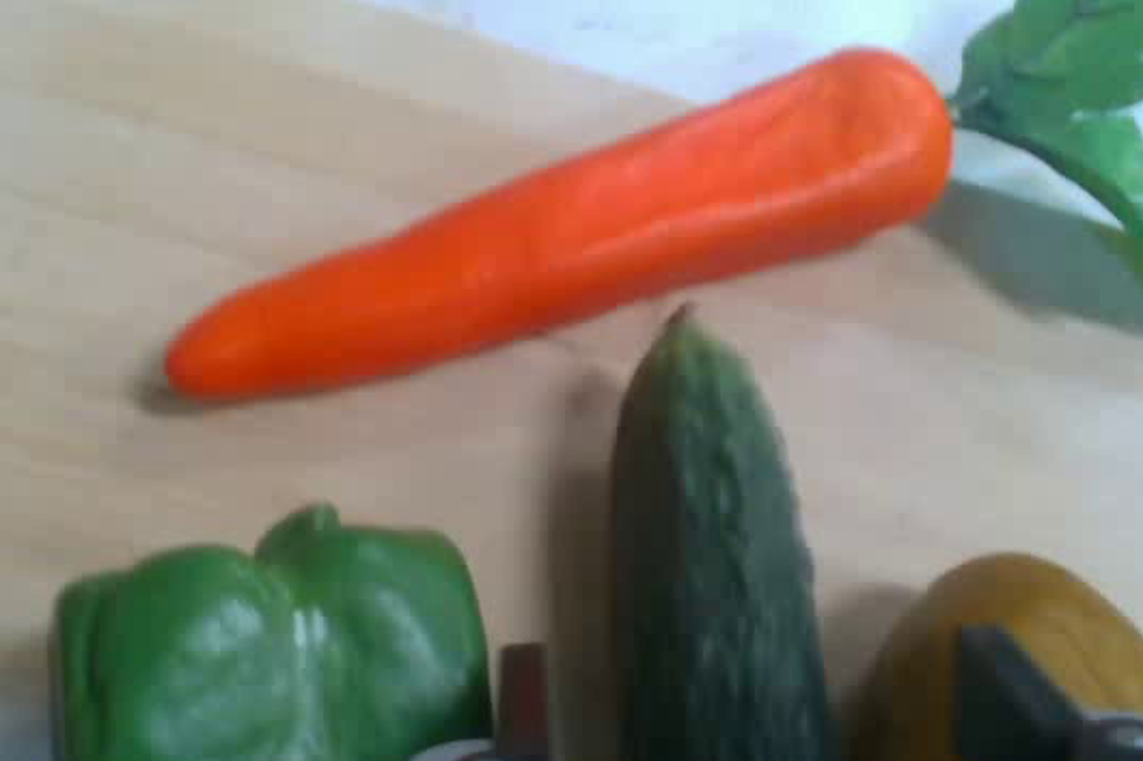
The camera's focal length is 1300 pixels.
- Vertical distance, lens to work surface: 0.25 m
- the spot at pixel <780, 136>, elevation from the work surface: 0.03 m
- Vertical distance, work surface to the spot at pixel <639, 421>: 0.04 m
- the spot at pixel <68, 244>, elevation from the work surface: 0.00 m
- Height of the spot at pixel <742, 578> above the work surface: 0.06 m
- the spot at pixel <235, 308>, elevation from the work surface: 0.02 m
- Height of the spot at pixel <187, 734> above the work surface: 0.06 m
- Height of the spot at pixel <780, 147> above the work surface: 0.03 m
